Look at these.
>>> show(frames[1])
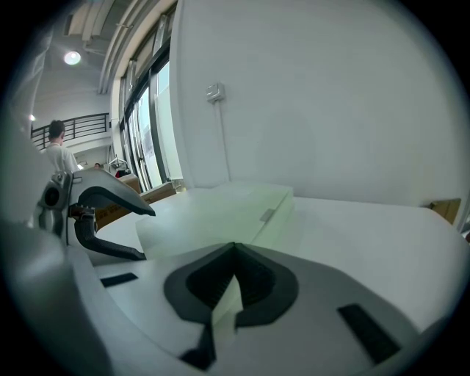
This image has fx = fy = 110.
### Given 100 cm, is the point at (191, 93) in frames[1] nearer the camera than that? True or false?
True

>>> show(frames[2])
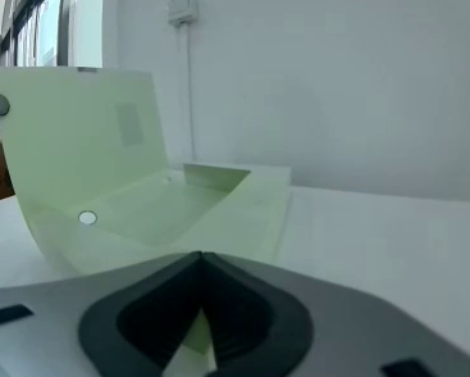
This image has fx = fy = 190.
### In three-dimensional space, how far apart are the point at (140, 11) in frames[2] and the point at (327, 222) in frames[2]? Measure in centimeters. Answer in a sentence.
Measured point to point, the point at (140, 11) in frames[2] and the point at (327, 222) in frames[2] are 80.2 cm apart.

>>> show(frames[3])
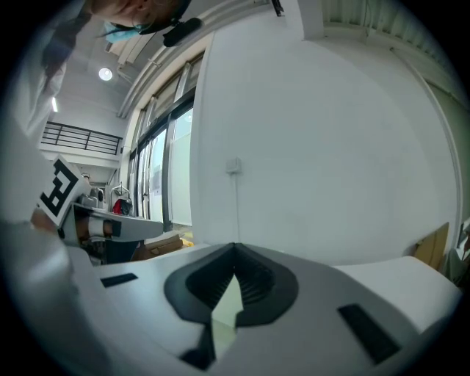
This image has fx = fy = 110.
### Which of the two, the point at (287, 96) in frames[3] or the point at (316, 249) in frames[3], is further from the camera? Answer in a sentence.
Out of the point at (287, 96) in frames[3] and the point at (316, 249) in frames[3], the one further from the camera is the point at (287, 96) in frames[3].

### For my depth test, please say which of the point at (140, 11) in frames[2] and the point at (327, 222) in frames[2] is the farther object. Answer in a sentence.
Comparing how far the point at (140, 11) in frames[2] and the point at (327, 222) in frames[2] are from the camera, the farther is the point at (140, 11) in frames[2].

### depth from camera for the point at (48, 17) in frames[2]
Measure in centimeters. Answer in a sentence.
The camera sees the point at (48, 17) in frames[2] at a depth of 86.4 cm.

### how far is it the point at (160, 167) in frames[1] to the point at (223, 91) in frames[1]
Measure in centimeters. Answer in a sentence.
Measured point to point, the point at (160, 167) in frames[1] and the point at (223, 91) in frames[1] are 141.0 cm apart.

